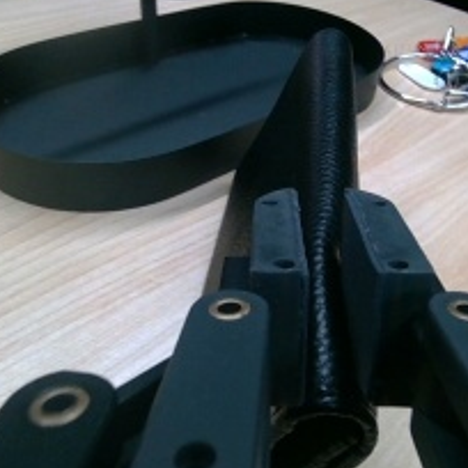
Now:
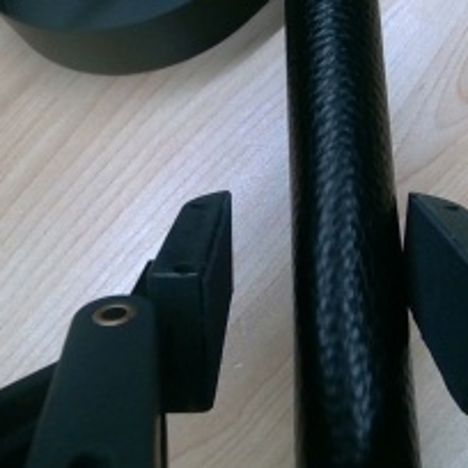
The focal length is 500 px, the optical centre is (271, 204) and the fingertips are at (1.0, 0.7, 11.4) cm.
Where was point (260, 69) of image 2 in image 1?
[180, 228]
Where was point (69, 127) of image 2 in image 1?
out of view
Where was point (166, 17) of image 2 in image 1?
[123, 165]
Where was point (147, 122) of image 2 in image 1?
[63, 247]
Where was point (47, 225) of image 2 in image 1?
out of view
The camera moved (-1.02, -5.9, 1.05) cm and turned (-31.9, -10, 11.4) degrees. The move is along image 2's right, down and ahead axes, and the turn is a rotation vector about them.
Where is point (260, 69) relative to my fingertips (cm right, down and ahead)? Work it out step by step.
Match in image 1: (180, 228)
Lens distortion: small
Corrected for the turn = (180, 228) rotated by (31.9, 10, -11.4) degrees = (241, -59)
Shift in y = -59 - 69 = -128 px
Pixels from centre = -59 - 204 = -263 px
Depth = (focal length * move down - pixels from centre * move ahead) / shift = (500 * (-5.9) - (-263) * 1.05) / (-128) = (-2950 - (-276.15)) / (-128) = -2673.85 / (-128) = 20.9 cm
Right of the camera = (x - centre x) * depth / focal length = (260 - 271) * 20.9 / 500 = -0.5 cm
Down from the camera = (y - centre y) * depth / focal length = (69 - 204) * 20.9 / 500 = -5.6 cm
From the fingertips = (right, down, depth) - fingertips = (-0.5, -5.6, 20.9) - (1.0, 0.7, 11.4) = (-1.5, -6.3, 9.5) cm
Would the fingertips close on that exact spot? no
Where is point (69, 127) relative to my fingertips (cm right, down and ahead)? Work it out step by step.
Match in image 1: out of view, so can't triangulate
Depth by eye ≈ 21.6 cm
Right of the camera = (x - centre x) * depth / focal length = (69 - 271) * 21.6 / 500 = -8.7 cm
Down from the camera = (y - centre y) * depth / focal length = (127 - 204) * 21.6 / 500 = -3.3 cm
From the fingertips = (right, down, depth) - fingertips = (-8.7, -3.3, 21.6) - (1.0, 0.7, 11.4) = (-9.7, -4.0, 10.2) cm
Would the fingertips close on that exact spot? no
